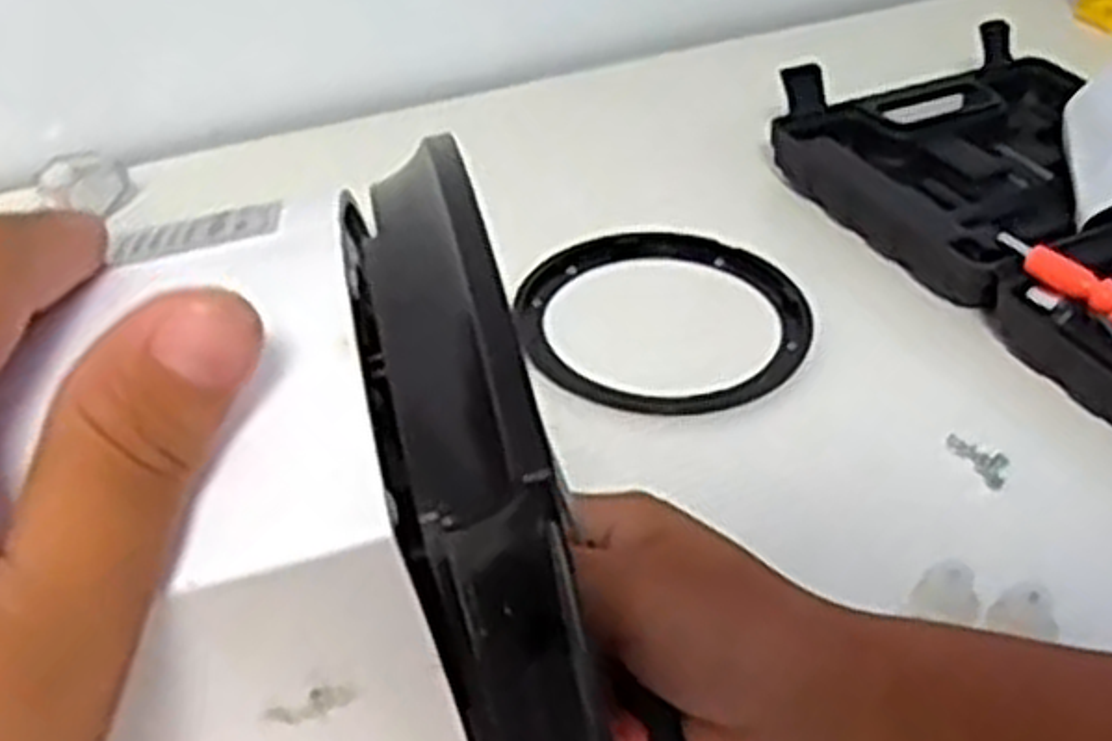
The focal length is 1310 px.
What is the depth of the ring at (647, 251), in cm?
59.5
